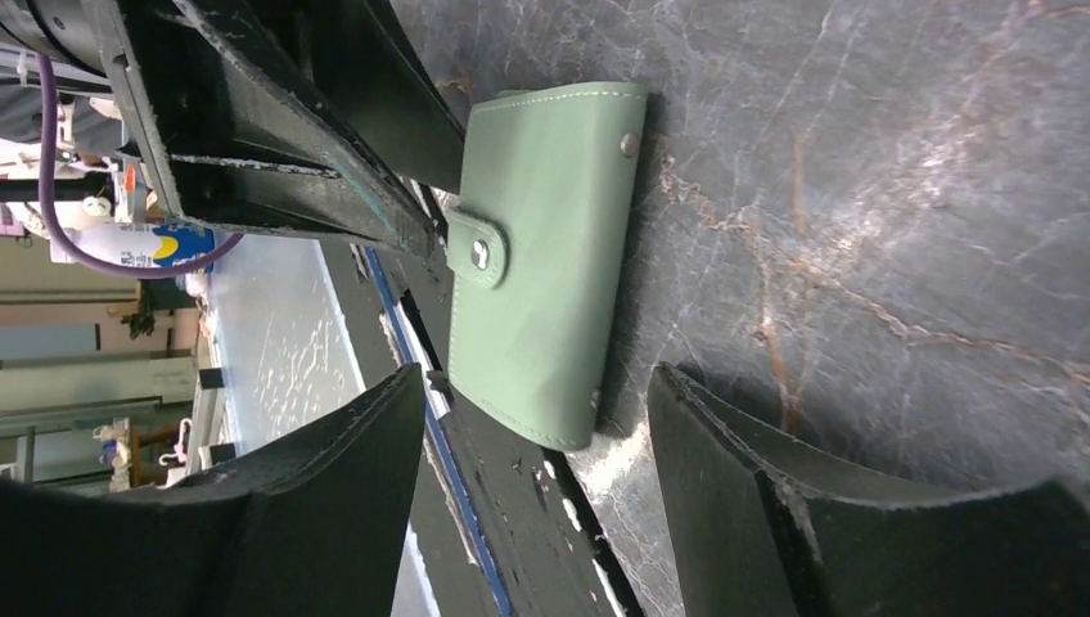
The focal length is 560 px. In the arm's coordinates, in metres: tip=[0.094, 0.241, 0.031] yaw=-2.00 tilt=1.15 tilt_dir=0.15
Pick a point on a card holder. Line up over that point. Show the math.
Card holder: at (539, 217)
Going straight down, the gripper lands at: (583, 367)
Error right in the picture ≈ -0.013 m
Error up in the picture ≈ 0.043 m
Picture right, in the arm's axes = (cos(yaw), sin(yaw)) = (cos(-2.00), sin(-2.00)) = (-0.416, -0.909)
Picture up, in the arm's axes = (-sin(yaw), cos(yaw)) = (0.909, -0.416)
Move = error right × picture right + error up × picture up = -0.013 × (-0.416, -0.909) + 0.043 × (0.909, -0.416) = (0.044, -0.006) m
Goal = tip + move = (0.094, 0.241) + (0.044, -0.006) = (0.138, 0.235) m
Distance to move = √(0.044² + (-0.006)²) = 0.044 m
Already lined up (within 0.02 m)? 0.044 ≥ 0.02, so no
